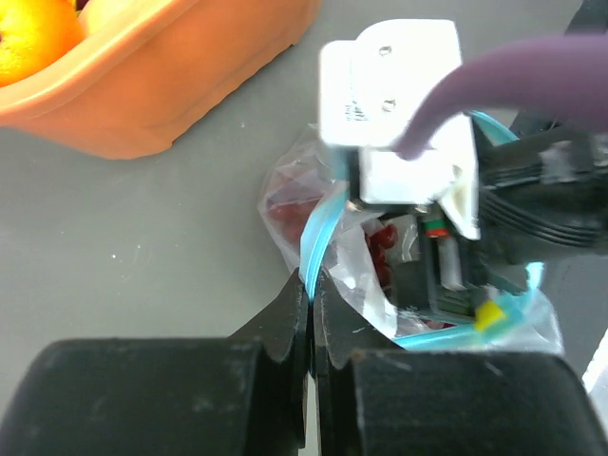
In this wrist-cam shot, is the orange at (39,28) right of the fingers?
=> No.
If we only count the gripper's forward direction, how far is the orange at (39,28) from the fingertips?
=> Looking down the gripper's axis, the fingertips are behind the orange at (39,28) by 9.4cm.
